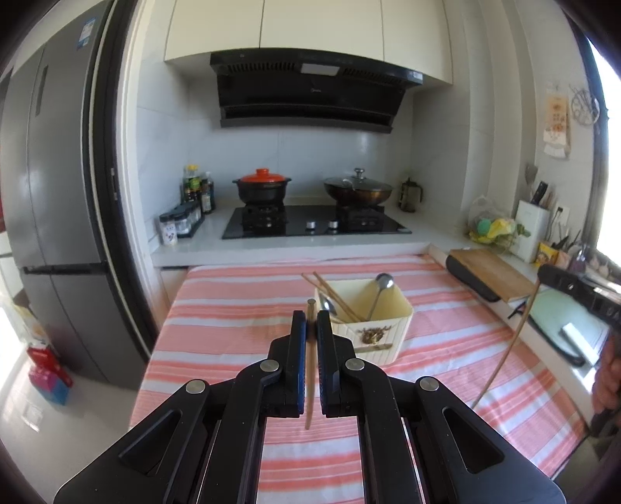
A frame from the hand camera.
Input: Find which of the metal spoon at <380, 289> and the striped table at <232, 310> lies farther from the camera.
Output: The striped table
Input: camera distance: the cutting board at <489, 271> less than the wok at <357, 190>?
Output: Yes
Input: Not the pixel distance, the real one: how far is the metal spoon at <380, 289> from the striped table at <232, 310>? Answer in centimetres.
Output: 35.0 centimetres
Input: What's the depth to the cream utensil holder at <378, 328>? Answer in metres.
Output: 0.366 metres
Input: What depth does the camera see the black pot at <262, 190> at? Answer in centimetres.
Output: 92.1 centimetres
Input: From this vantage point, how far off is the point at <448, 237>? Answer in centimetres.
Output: 92.7 centimetres
